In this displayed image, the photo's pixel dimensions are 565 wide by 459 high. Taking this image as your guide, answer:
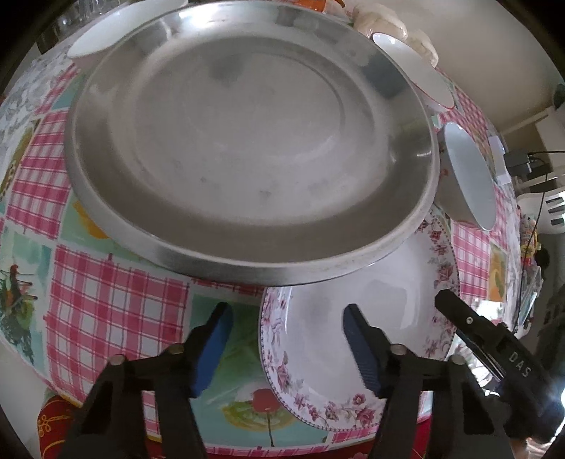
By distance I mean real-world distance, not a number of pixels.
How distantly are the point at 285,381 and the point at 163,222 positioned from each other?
10.7cm

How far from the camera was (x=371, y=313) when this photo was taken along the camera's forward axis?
142 millimetres

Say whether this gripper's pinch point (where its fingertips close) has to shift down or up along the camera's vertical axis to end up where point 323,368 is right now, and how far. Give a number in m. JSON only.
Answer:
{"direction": "down", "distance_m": 0.045}

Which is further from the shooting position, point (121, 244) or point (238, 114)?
point (238, 114)

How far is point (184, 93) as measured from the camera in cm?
9.7

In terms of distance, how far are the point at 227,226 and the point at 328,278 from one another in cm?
5.1

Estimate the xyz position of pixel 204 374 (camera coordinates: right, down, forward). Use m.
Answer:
(-0.032, 0.049, 0.070)

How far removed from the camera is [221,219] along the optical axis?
0.321ft

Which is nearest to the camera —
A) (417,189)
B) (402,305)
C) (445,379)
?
(445,379)

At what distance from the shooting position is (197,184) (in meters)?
0.098

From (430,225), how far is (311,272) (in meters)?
0.131

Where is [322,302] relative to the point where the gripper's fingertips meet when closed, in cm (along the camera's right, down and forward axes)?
(2.3, -0.1, 0.2)

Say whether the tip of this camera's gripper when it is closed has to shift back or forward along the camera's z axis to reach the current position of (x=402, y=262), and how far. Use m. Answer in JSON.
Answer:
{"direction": "forward", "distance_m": 0.021}

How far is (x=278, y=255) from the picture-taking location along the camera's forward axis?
0.078 m

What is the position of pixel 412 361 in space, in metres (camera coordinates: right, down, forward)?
(0.049, 0.043, 0.065)

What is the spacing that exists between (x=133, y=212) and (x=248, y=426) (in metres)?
0.150

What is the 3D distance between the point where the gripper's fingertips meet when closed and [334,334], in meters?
0.039

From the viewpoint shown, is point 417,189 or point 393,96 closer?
point 417,189

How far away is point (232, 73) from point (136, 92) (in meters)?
0.065

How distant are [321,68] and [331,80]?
1.4 cm

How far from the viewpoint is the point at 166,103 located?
0.093m

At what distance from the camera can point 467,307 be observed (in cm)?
11.2

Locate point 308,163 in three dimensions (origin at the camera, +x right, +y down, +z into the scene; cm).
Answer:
(1.3, -4.8, 11.6)

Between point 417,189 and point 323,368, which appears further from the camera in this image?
point 323,368

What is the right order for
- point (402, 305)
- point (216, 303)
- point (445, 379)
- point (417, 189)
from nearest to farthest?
1. point (445, 379)
2. point (417, 189)
3. point (216, 303)
4. point (402, 305)

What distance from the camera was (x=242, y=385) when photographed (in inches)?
4.62

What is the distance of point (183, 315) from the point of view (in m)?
0.114
